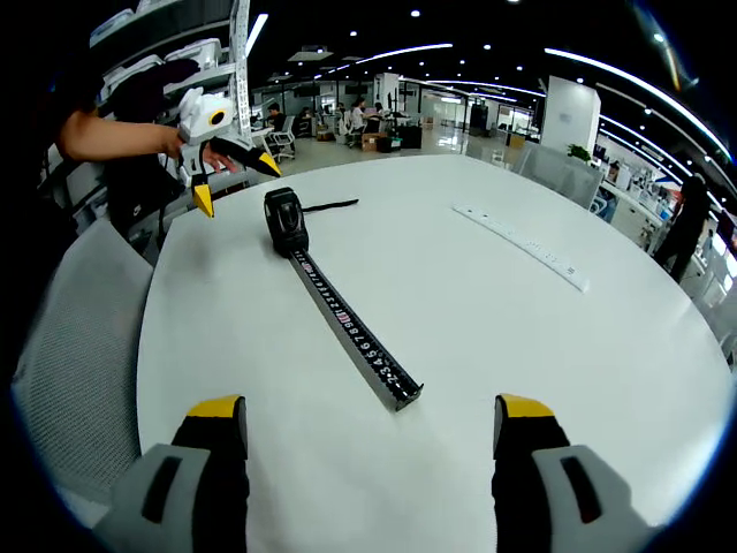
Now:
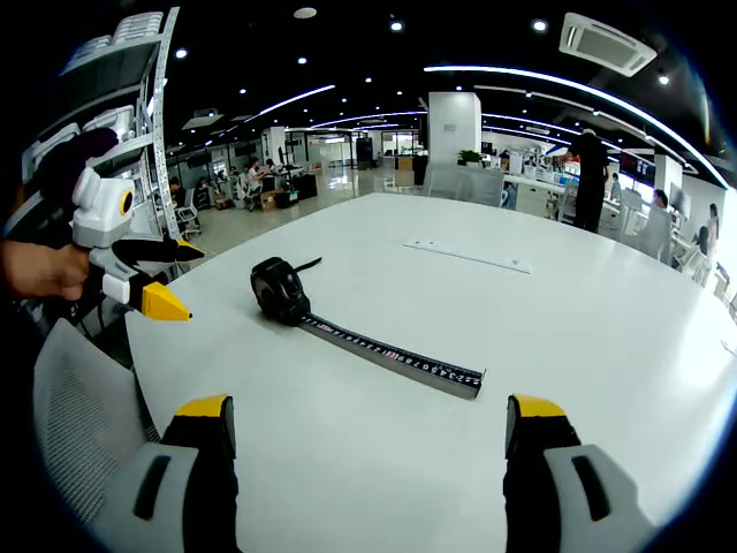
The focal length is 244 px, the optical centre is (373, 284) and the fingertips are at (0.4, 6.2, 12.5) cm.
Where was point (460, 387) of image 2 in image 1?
[384, 389]
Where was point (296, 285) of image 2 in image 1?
[292, 216]
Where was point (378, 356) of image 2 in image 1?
[330, 313]
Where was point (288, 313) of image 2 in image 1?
[282, 243]
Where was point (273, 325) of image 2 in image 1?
[271, 251]
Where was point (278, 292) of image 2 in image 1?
[276, 219]
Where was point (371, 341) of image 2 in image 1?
[335, 295]
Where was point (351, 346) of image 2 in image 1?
[316, 293]
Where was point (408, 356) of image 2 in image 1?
[357, 325]
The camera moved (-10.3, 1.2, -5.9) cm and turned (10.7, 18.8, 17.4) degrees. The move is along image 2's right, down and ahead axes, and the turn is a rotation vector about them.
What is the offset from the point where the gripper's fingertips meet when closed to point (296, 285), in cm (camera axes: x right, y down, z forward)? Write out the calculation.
In image 1: (292, 216)
Lens distortion: small
Without the rotation = (292, 216) rotated by (-10.7, -18.8, -17.4) degrees = (179, 299)
Parallax in x = 179 − 296 = -117 px
Pixels from centre = 179 − 373 = -194 px
Depth = (focal length × move right − pixels from centre × move ahead) ÷ parallax = (244 × (-10.3) − (-194) × (-5.9)) ÷ (-117) = (-2513.2 − 1144.6) ÷ (-117) = -3657.8 ÷ (-117) = 31.3 cm
Right of the camera ≈ -10.2 cm
Down from the camera ≈ 0.0 cm
Offset = (right, down, depth) − fingertips = (-10.2, 0.0, 31.3) − (0.4, 6.2, 12.5) = (-10.6, -6.2, 18.8) cm
Between the fingers? no
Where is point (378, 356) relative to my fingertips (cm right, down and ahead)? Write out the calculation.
In image 1: (330, 313)
Lens distortion: small
Without the rotation = (330, 313) rotated by (-10.7, -18.8, -17.4) degrees = (256, 394)
Parallax in x = 256 − 378 = -122 px
Pixels from centre = 256 − 373 = -117 px
Depth = (focal length × move right − pixels from centre × move ahead) ÷ parallax = (244 × (-10.3) − (-117) × (-5.9)) ÷ (-122) = (-2513.2 − 690.3) ÷ (-122) = -3203.5 ÷ (-122) = 26.3 cm
Right of the camera ≈ 0.5 cm
Down from the camera ≈ 7.9 cm
Offset = (right, down, depth) − fingertips = (0.5, 7.9, 26.3) − (0.4, 6.2, 12.5) = (0.1, 1.7, 13.8) cm
Between the fingers? no
